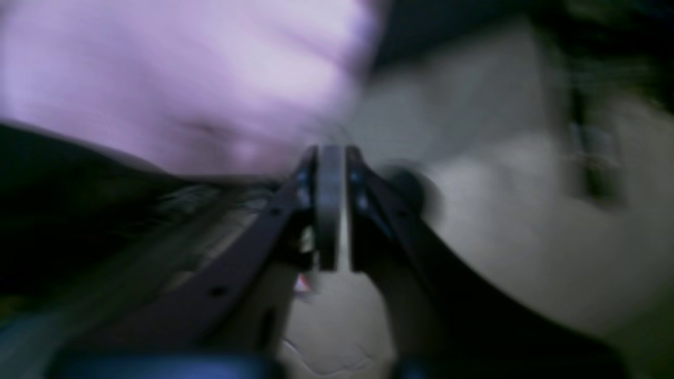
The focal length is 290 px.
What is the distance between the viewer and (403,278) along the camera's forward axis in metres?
0.068

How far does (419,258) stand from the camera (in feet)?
0.213

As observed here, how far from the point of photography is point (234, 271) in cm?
6.2

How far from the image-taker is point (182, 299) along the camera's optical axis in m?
0.055

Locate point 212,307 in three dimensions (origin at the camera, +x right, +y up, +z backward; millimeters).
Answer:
(-23, -22, -53)

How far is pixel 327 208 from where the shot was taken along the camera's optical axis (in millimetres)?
90

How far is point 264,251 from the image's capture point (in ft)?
0.223

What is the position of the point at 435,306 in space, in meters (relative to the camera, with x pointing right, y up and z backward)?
(0.018, -0.022, -0.053)

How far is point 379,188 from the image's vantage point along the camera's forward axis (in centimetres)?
9.1

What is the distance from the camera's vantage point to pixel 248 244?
0.231 ft

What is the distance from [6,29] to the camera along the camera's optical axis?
137 mm
